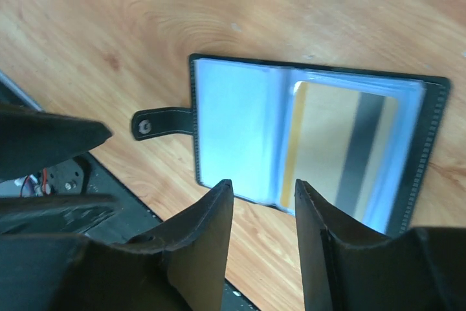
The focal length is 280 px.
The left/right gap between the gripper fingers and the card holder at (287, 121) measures 2.1 cm to the right.
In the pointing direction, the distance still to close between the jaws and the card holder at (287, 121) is 4.3 cm.
